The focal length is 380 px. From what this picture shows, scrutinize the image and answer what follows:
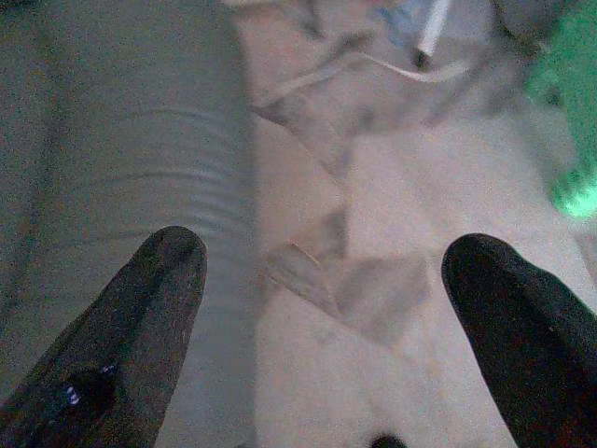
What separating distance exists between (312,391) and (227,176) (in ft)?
1.370

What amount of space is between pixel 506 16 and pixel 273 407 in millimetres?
946

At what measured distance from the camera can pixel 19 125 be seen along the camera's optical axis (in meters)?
0.387

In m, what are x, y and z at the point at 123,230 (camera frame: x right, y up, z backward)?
(-0.142, -0.003, -0.304)

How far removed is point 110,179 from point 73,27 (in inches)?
7.46

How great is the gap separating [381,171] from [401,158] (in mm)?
50

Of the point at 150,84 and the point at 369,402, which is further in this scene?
the point at 369,402

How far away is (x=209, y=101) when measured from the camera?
15.50 inches

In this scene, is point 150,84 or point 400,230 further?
point 400,230

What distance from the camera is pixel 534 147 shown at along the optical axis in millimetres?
761

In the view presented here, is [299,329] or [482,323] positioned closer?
[482,323]

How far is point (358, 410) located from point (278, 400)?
13.3 centimetres

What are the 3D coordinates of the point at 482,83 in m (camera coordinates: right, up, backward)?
(0.395, 0.307, -0.808)

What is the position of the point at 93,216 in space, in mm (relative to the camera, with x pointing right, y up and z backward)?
(-170, 8, -310)

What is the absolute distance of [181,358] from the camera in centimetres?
8.6

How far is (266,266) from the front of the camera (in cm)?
71.3

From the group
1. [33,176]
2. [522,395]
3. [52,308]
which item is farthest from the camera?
[33,176]

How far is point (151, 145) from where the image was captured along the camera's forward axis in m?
0.341

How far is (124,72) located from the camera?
1.190 ft

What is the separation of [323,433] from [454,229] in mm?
424

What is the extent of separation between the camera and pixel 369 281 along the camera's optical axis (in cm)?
68.1

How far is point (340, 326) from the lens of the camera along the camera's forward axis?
25.96 inches

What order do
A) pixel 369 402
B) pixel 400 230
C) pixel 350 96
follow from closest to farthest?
1. pixel 369 402
2. pixel 400 230
3. pixel 350 96
